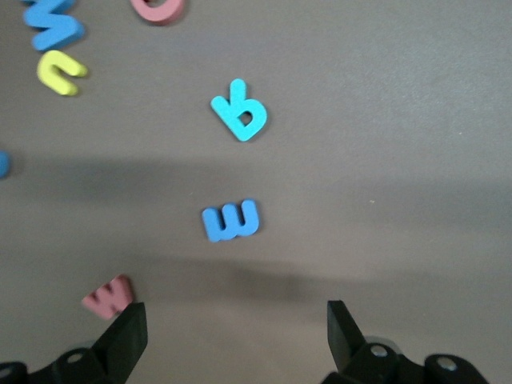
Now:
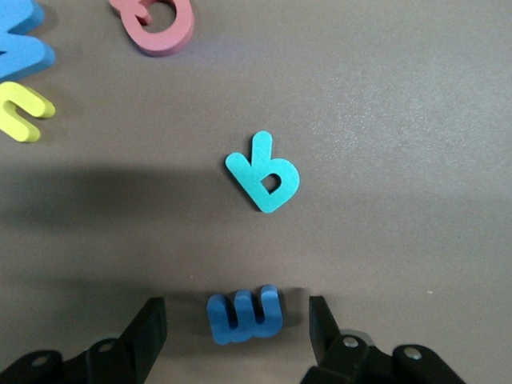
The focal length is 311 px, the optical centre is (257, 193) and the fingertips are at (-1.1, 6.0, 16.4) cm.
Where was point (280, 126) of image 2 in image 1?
[252, 75]
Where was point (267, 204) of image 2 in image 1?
[243, 134]
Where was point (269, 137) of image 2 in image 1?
[242, 83]
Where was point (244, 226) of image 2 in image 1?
[228, 152]
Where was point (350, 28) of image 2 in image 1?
out of view
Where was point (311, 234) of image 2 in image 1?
[278, 157]
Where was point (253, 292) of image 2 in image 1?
[237, 203]
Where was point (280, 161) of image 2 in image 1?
[251, 101]
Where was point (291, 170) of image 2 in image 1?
[260, 107]
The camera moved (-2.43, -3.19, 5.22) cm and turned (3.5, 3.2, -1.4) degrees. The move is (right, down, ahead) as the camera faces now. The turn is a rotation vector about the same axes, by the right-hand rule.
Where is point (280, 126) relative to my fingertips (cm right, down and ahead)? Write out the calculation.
Match in image 1: (252, 75)
Lens distortion: small
With the camera's turn undone = (252, 75) rotated by (-3.5, -3.2, 1.4) degrees = (237, 96)
Parallax in x = 237 − 280 = -43 px
Pixels from centre = 237 − 257 = -20 px
Depth = (focal length × move right − pixels from centre × move ahead) ÷ parallax = (311 × (-2.43) − (-20) × 5.22) ÷ (-43) = (-755.73 − (-104.4)) ÷ (-43) = -651.33 ÷ (-43) = 15.1 cm
Right of the camera = (x − centre x) × depth ÷ focal length = (280 − 257) × 15.1 ÷ 311 = 1.1 cm
Down from the camera = (y − centre y) × depth ÷ focal length = (126 − 193) × 15.1 ÷ 311 = -3.3 cm
From the fingertips = (right, down, depth) − fingertips = (1.1, -3.3, 15.1) − (-1.1, 6.0, 16.4) = (2.2, -9.3, -1.3) cm
Between the fingers? no
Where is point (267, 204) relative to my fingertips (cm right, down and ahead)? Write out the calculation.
Match in image 1: (243, 134)
Lens distortion: small
With the camera's turn undone = (243, 134) rotated by (-3.5, -3.2, 1.4) degrees = (227, 153)
Parallax in y = 153 − 204 = -51 px
Pixels from centre = 153 − 193 = -40 px
Depth = (focal length × move down − pixels from centre × move ahead) ÷ parallax = (311 × (-3.19) − (-40) × 5.22) ÷ (-51) = (-992.09 − (-208.8)) ÷ (-51) = -783.29 ÷ (-51) = 15.4 cm
Right of the camera = (x − centre x) × depth ÷ focal length = (267 − 257) × 15.4 ÷ 311 = 0.5 cm
Down from the camera = (y − centre y) × depth ÷ focal length = (204 − 193) × 15.4 ÷ 311 = 0.5 cm
From the fingertips = (right, down, depth) − fingertips = (0.5, 0.5, 15.4) − (-1.1, 6.0, 16.4) = (1.6, -5.5, -1.0) cm
Between the fingers? no
